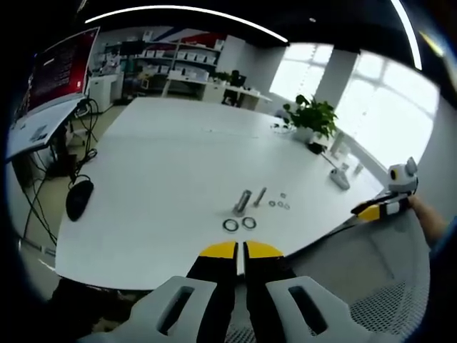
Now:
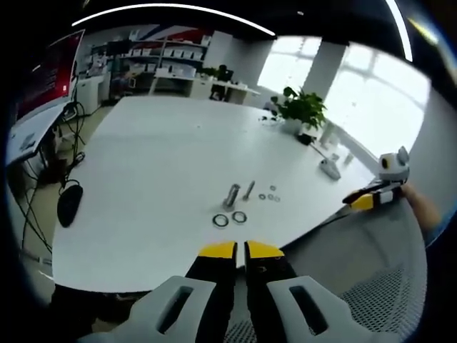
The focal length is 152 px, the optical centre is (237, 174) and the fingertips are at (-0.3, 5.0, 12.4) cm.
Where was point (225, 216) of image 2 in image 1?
[235, 222]
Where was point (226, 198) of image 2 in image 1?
[237, 203]
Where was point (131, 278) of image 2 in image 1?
[133, 274]
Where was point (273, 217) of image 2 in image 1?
[282, 224]
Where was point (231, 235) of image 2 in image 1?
[238, 239]
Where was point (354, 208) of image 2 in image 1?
[361, 218]
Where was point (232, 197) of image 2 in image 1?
[243, 203]
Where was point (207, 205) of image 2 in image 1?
[217, 210]
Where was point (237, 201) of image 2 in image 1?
[247, 207]
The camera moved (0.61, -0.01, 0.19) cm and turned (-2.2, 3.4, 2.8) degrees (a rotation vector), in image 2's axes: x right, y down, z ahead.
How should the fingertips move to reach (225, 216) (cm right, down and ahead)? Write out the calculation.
Same point in image 1: (235, 222)
Lens distortion: small
With the camera's turn undone = (235, 222) rotated by (2.2, -3.4, -2.8) degrees = (228, 216)
Disparity in x = 228 - 225 = 3 px, too small to triangulate
Depth: about 32.8 cm
Right of the camera: about -2.7 cm
Down from the camera: about 9.5 cm
From the fingertips = (right, down, depth) - fingertips = (-2.7, 9.5, 32.8) - (-0.3, 5.0, 12.4) = (-2.4, 4.5, 20.4) cm
Between the fingers? no
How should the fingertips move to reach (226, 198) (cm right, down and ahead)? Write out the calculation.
Same point in image 1: (237, 203)
Lens distortion: small
With the camera's turn undone = (237, 203) rotated by (2.2, -3.4, -2.8) degrees = (229, 197)
Disparity in x = 229 - 226 = 3 px, too small to triangulate
Depth: about 34.2 cm
Right of the camera = (x - centre x) * depth / focal length = (226 - 237) * 34.2 / 152 = -2.5 cm
Down from the camera = (y - centre y) * depth / focal length = (198 - 174) * 34.2 / 152 = 5.4 cm
From the fingertips = (right, down, depth) - fingertips = (-2.5, 5.4, 34.2) - (-0.3, 5.0, 12.4) = (-2.2, 0.4, 21.8) cm
Between the fingers? no
